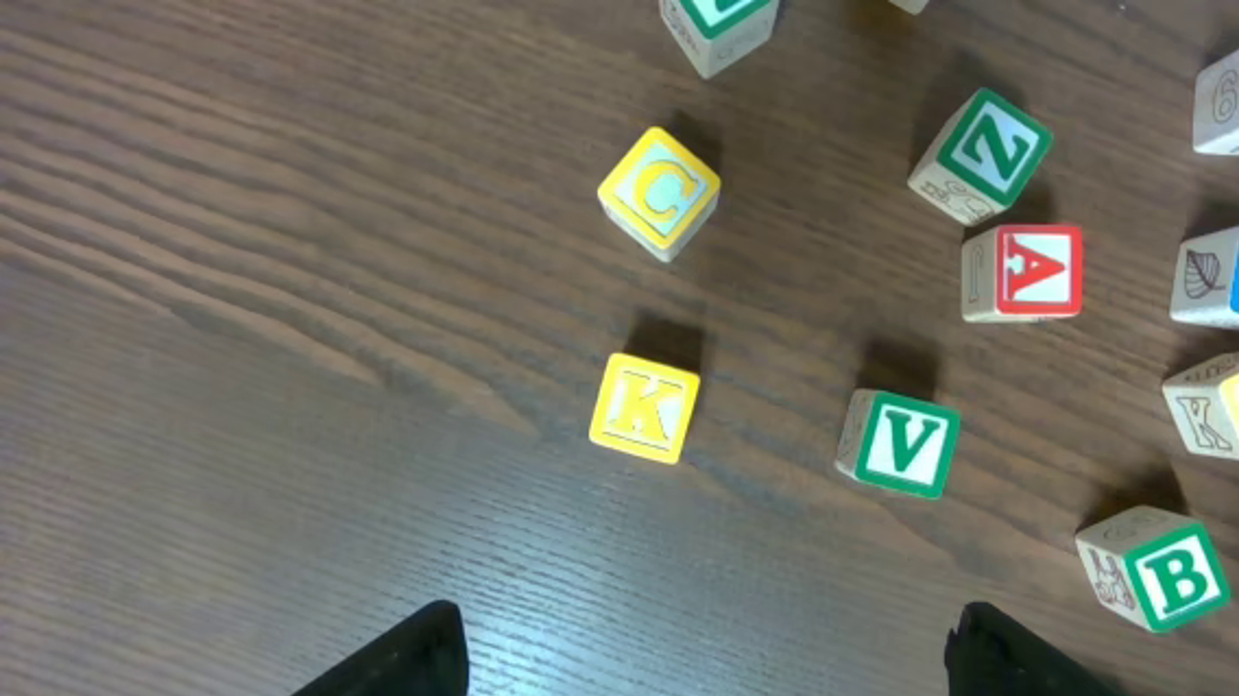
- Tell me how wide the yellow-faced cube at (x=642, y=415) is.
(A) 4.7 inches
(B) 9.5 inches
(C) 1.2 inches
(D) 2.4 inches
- (C)
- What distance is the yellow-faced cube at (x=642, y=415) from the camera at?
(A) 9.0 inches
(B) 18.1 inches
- (A)
